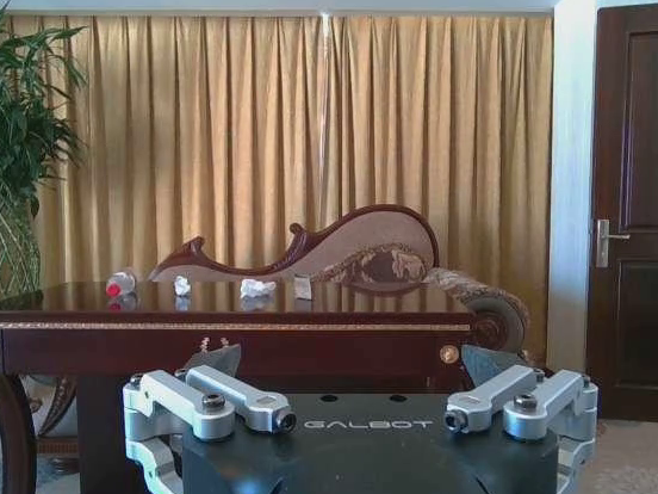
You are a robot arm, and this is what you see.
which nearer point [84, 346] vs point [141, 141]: point [84, 346]
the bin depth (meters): Not in this picture
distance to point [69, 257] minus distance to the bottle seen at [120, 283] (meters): 1.93
